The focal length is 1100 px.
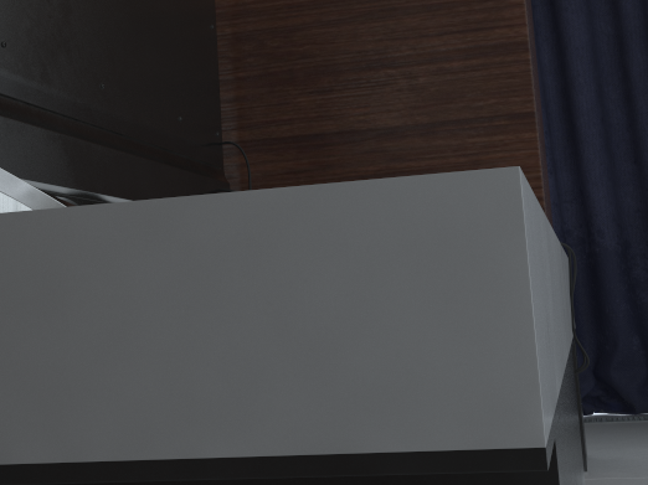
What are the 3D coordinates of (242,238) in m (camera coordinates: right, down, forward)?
(-0.06, 0.00, 0.79)

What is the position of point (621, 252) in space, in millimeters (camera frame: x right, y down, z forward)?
(992, 30, 3697)

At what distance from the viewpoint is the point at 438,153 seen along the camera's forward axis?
2196 millimetres

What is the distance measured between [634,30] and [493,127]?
5.75 feet

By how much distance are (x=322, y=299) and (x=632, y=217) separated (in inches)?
125

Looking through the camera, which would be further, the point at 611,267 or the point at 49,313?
the point at 611,267

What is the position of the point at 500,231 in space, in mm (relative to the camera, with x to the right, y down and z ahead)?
(120, -8, 750)

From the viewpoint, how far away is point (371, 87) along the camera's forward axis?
7.33 ft

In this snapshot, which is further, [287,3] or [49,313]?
[287,3]

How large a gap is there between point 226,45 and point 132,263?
1.56 meters

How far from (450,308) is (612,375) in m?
3.08

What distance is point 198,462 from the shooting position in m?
0.79

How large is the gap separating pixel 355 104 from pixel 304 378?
4.96 ft

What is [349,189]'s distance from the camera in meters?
0.78

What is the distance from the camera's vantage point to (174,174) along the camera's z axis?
182 cm

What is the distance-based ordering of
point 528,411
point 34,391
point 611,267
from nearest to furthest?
point 528,411 → point 34,391 → point 611,267

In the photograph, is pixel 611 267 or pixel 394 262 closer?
pixel 394 262

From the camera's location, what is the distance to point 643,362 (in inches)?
144

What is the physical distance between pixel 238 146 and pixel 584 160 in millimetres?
1950

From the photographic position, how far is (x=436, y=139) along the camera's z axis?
86.5 inches

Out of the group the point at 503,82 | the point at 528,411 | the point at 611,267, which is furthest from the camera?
the point at 611,267

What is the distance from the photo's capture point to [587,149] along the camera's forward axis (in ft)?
12.2

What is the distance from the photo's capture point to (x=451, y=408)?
29.7 inches
